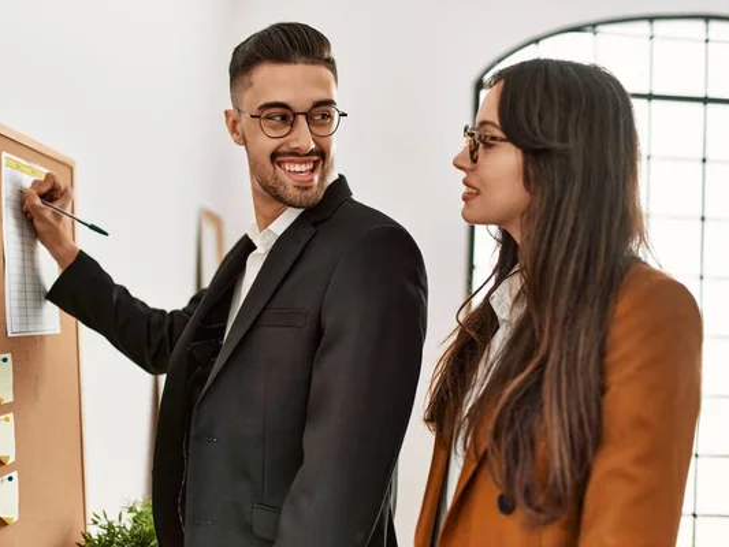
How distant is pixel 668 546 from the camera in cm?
129

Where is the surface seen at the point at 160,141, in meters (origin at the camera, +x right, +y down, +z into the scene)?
(-0.72, -0.46, 3.19)

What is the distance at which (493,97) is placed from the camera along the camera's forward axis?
1494 millimetres

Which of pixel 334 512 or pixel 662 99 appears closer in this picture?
pixel 334 512

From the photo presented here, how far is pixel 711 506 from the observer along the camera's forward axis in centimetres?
555

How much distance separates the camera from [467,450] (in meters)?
1.46

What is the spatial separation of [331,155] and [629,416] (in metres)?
0.84

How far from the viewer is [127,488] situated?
293cm

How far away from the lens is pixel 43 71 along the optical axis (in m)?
2.05

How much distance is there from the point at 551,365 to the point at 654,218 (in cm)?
443

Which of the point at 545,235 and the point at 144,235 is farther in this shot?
the point at 144,235

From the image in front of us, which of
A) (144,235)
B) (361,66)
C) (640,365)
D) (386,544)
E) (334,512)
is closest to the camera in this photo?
(640,365)

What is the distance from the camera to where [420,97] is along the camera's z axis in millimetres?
5015

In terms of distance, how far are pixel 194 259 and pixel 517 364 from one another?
268 cm

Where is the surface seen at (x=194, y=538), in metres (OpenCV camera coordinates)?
(-0.32, 0.50, 1.71)

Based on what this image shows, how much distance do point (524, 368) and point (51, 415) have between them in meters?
1.11

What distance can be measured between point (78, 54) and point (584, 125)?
4.76 feet

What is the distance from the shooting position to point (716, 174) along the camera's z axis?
552cm

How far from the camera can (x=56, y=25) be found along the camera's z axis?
2.14 meters

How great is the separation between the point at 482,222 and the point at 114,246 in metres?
1.45

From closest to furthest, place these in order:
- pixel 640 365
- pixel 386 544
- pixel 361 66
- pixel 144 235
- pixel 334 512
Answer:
pixel 640 365
pixel 334 512
pixel 386 544
pixel 144 235
pixel 361 66

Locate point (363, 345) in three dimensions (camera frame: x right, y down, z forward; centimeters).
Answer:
(0, 12, 158)

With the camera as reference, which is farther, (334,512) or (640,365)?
(334,512)
